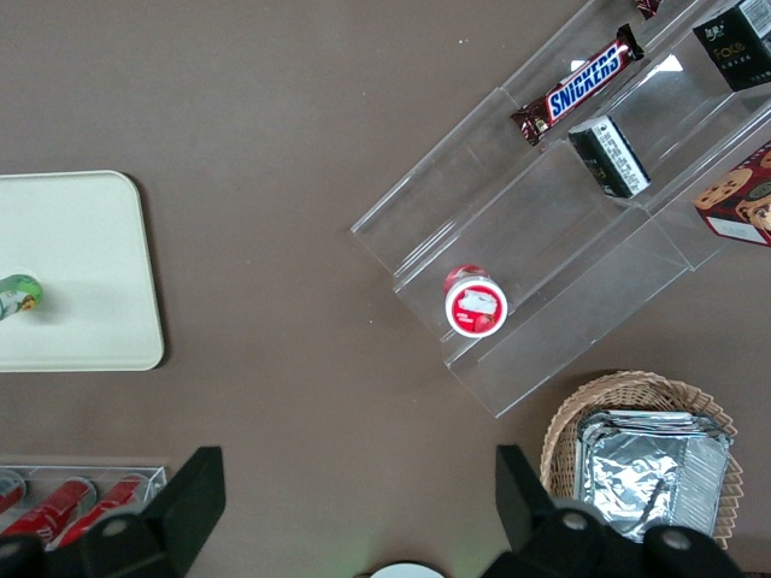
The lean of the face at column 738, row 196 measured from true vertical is 2°.
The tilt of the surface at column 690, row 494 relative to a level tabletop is 3°.
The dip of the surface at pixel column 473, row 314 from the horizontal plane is 2°.
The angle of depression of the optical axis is 76°.
